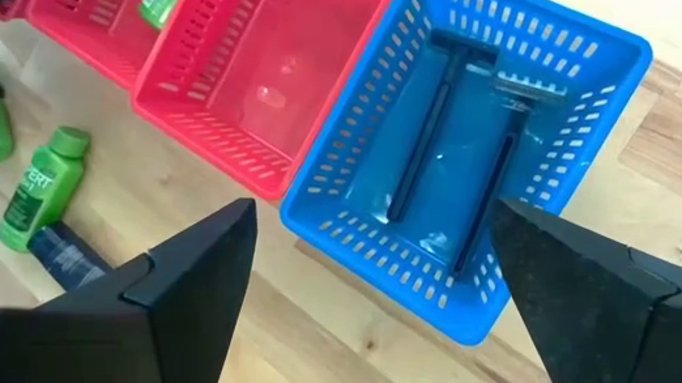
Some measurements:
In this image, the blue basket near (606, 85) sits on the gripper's right.
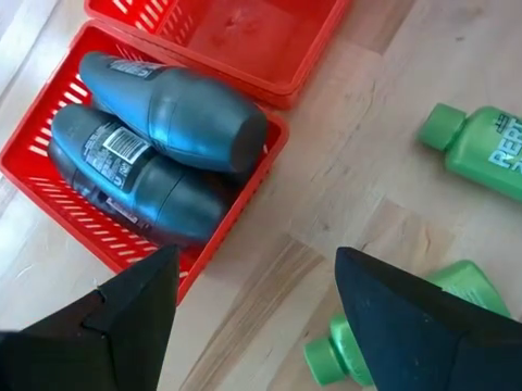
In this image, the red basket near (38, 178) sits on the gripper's left.
